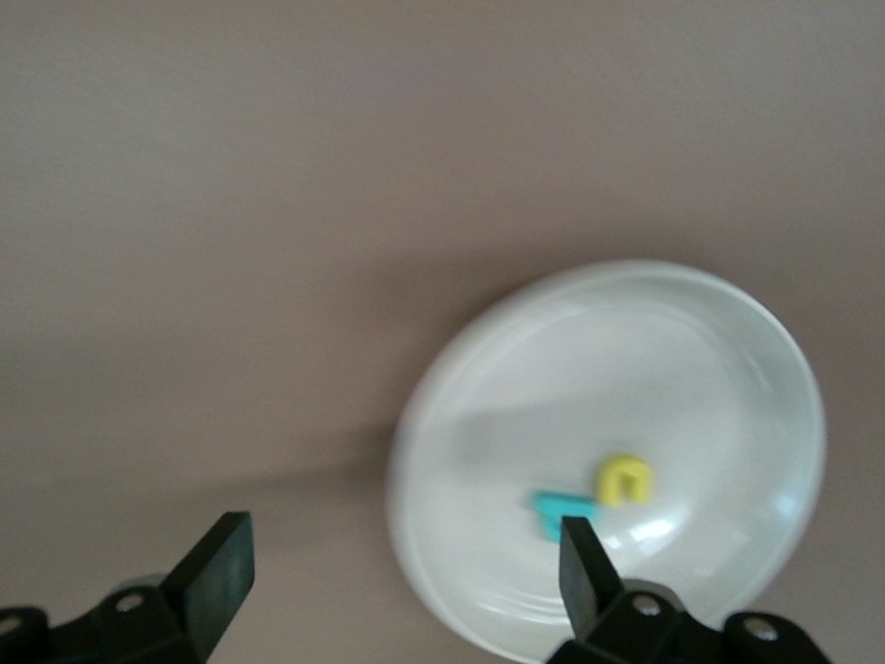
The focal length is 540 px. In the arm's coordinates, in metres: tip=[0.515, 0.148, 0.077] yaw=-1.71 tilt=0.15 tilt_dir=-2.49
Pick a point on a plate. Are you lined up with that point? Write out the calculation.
Plate: pixel (457, 414)
Going straight down, the gripper lands at: (402, 437)
Gap right in the picture ~ 0.024 m
Gap up in the picture ~ 0.009 m
Picture right, in the arm's axes = (cos(yaw), sin(yaw)) = (cos(-1.71), sin(-1.71)) = (-0.139, -0.990)
Picture up, in the arm's axes = (-sin(yaw), cos(yaw)) = (0.990, -0.139)
Move = gap right * picture right + gap up * picture up = 0.024 * (-0.139, -0.990) + 0.009 * (0.990, -0.139) = (0.006, -0.025) m
New position = tip + move = (0.515, 0.148) + (0.006, -0.025) = (0.521, 0.123) m
Distance to move = sqrt(0.006**2 + (-0.025)**2) = 0.026 m
Lined up (within 0.02 m)? 0.026 >= 0.02, so no
